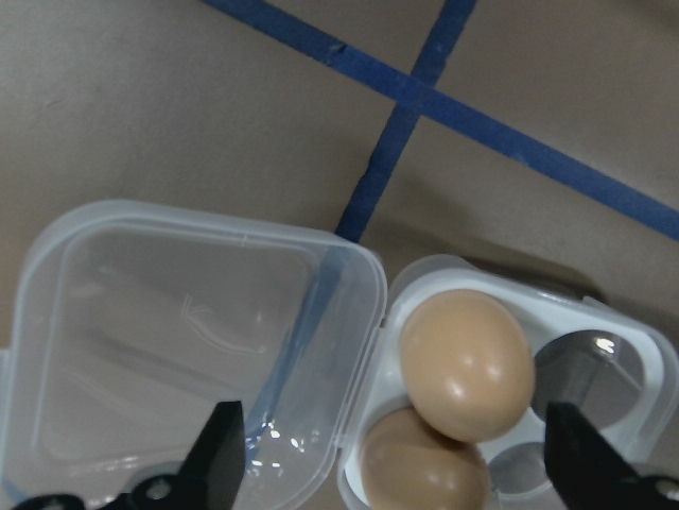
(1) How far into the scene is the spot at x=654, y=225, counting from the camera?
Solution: 188 millimeters
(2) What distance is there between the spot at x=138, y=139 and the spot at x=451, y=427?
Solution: 152 millimeters
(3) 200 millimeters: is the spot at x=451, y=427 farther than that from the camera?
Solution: no
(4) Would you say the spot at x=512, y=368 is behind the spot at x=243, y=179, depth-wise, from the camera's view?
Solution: no
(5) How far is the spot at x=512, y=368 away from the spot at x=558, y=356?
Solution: 57 millimeters
